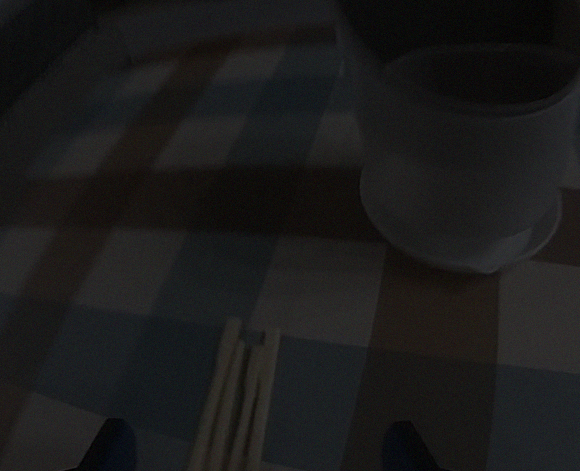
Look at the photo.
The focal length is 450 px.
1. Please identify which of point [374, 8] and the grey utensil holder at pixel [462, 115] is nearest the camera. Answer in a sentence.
Looking at point [374, 8] and the grey utensil holder at pixel [462, 115], the camera sits closer to the grey utensil holder at pixel [462, 115].
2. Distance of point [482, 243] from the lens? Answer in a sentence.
From the viewpoint of this photo, point [482, 243] is 19.8 centimetres away.
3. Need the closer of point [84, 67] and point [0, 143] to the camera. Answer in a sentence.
Between point [84, 67] and point [0, 143], the one more in the foreground is point [0, 143].
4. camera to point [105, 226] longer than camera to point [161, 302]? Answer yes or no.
yes
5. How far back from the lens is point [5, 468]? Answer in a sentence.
In camera coordinates, point [5, 468] has a depth of 19.5 centimetres.
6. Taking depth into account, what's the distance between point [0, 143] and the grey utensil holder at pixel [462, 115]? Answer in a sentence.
Between point [0, 143] and the grey utensil holder at pixel [462, 115], the distance is 89.1 centimetres.
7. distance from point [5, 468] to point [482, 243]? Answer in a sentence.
Measured point to point, point [5, 468] and point [482, 243] are 27.9 centimetres apart.
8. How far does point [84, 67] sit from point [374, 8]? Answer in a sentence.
The Euclidean distance from point [374, 8] to point [84, 67] measures 100.8 centimetres.
